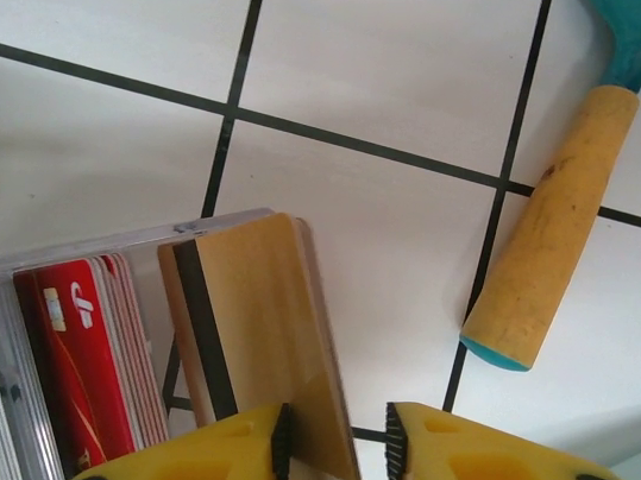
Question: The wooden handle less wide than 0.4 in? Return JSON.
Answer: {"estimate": false}

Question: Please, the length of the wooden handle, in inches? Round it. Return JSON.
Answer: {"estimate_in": 4}

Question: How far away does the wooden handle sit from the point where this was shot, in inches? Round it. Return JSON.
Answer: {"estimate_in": 6}

